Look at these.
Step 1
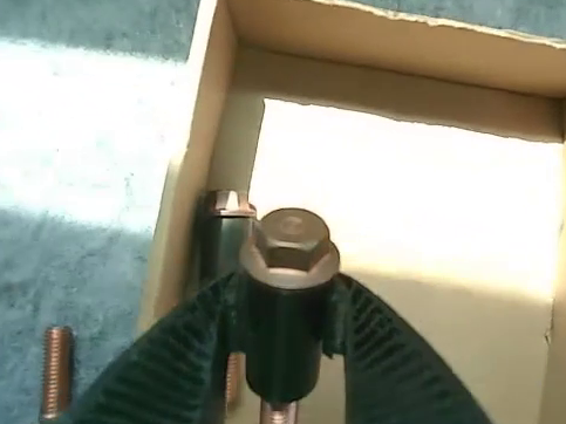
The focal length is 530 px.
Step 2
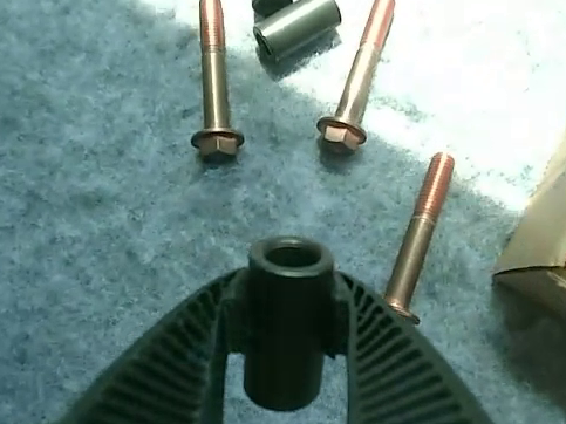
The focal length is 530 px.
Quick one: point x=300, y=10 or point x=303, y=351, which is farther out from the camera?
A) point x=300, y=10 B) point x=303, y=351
A) point x=300, y=10
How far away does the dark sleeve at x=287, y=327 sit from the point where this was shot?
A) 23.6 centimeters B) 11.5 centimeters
B) 11.5 centimeters
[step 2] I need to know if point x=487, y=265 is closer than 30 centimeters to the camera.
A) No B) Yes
B) Yes
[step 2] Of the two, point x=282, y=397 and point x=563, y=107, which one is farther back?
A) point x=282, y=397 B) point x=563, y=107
B) point x=563, y=107
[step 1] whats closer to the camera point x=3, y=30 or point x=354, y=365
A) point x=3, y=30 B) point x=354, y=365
B) point x=354, y=365
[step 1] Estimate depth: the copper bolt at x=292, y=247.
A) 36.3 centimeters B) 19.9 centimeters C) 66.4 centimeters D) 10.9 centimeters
D) 10.9 centimeters
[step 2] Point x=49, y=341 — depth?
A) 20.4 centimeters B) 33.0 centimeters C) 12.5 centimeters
A) 20.4 centimeters
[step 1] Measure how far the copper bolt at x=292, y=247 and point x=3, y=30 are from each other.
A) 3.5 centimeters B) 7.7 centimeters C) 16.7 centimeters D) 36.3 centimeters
C) 16.7 centimeters
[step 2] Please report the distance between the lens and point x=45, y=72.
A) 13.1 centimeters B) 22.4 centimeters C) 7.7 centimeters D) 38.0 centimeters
B) 22.4 centimeters
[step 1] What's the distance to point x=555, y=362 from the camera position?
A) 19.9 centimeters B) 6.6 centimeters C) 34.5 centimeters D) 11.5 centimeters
A) 19.9 centimeters
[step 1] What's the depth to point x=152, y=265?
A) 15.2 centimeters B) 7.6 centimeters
A) 15.2 centimeters
